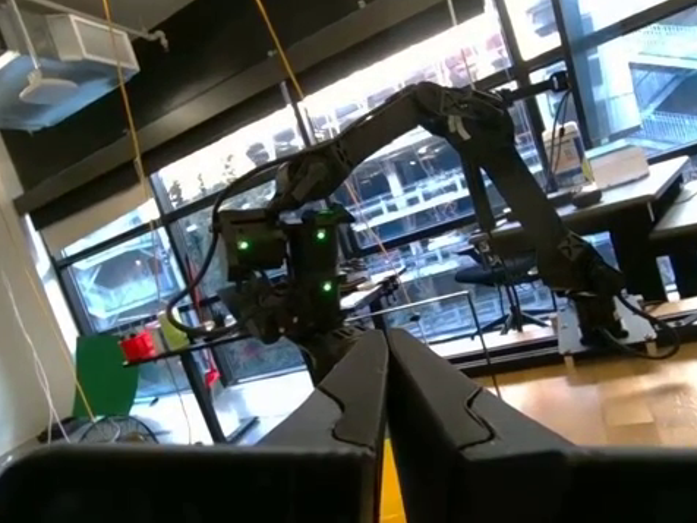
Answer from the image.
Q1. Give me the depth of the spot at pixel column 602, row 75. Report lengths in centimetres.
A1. ~256.5 centimetres.

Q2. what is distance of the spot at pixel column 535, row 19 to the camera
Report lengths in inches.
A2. ~101.1 inches.

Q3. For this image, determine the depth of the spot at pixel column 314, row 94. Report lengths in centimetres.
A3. ~303.6 centimetres.

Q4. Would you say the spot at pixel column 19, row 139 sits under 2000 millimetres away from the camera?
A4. No.

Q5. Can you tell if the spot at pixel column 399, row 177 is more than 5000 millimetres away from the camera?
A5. No.

